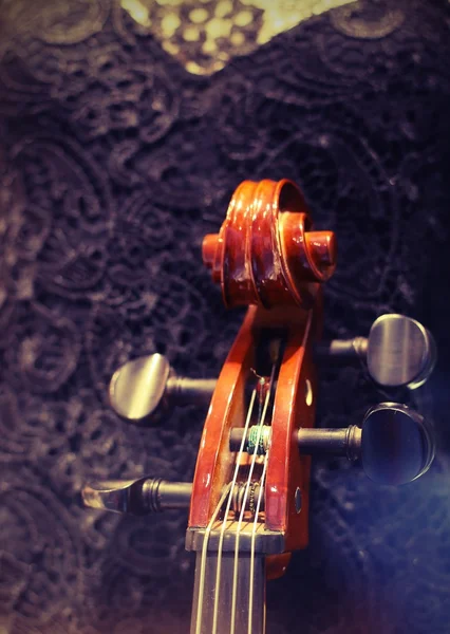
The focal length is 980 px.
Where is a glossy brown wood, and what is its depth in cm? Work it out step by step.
Pixel: (284, 303)
Edge pixels: (268, 576), (275, 183)
Apparent size = sqrt((275 - 268)**2 + (576 - 183)**2) = 393 px
Real size ~ 12.0 cm
Depth = focal length * real size / apparent size = 980 * 12.0 / 393 = 29.9 cm
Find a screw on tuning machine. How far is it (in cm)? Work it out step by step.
Pixel: (368, 443)
Edge pixels: (230, 439), (433, 445)
Apparent size = sqrt((433 - 230)**2 + (445 - 439)**2) = 203 px
Real size ~ 5.9 cm
Depth = focal length * real size / apparent size = 980 * 5.9 / 203 = 28.5 cm
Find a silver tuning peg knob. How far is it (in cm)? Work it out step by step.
Pixel: (390, 351)
Edge pixels: (318, 346), (435, 355)
Apparent size = sqrt((435 - 318)**2 + (355 - 346)**2) = 117 px
Real size ~ 3.7 cm
Depth = focal length * real size / apparent size = 980 * 3.7 / 117 = 31.0 cm
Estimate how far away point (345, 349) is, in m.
0.318
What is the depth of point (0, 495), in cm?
37.5
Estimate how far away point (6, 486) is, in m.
0.375
